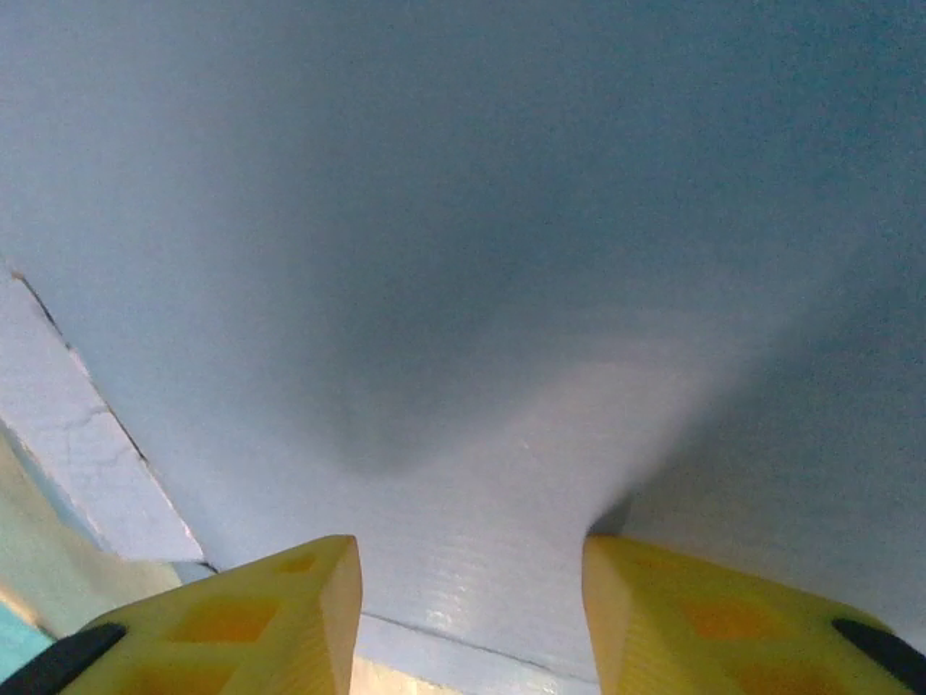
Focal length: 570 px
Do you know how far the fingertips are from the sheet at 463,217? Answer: 5.7 cm.
